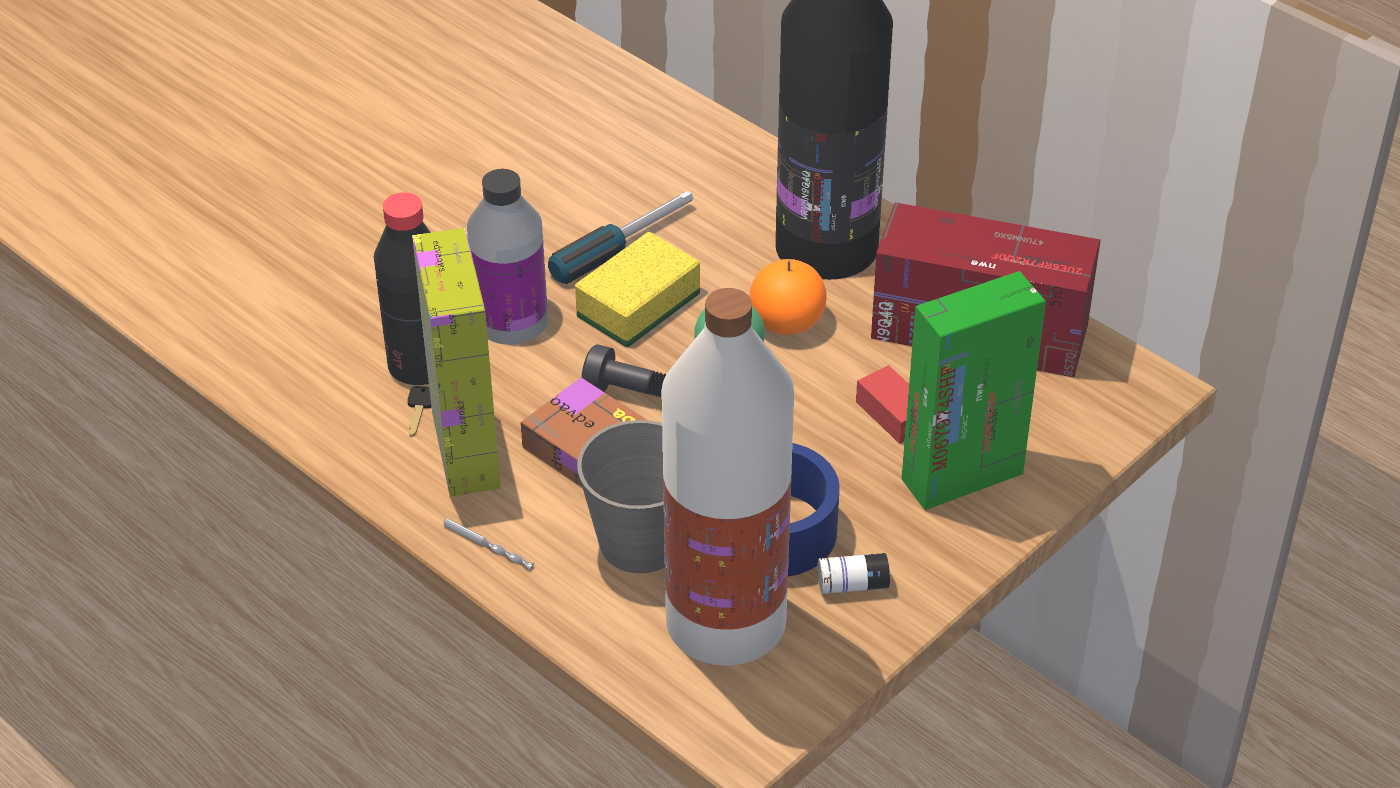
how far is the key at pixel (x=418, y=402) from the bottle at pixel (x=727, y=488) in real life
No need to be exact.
About 0.4 m.
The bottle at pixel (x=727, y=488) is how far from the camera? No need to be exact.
It's 1.6 m away.
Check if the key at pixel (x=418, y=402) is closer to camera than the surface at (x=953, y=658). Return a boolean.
True
